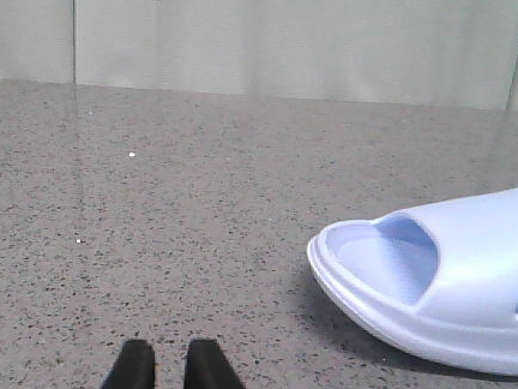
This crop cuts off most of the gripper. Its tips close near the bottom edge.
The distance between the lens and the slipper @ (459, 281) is 23.0 centimeters.
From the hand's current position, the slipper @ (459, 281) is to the right.
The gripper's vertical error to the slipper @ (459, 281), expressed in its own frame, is 3.3 centimeters down.
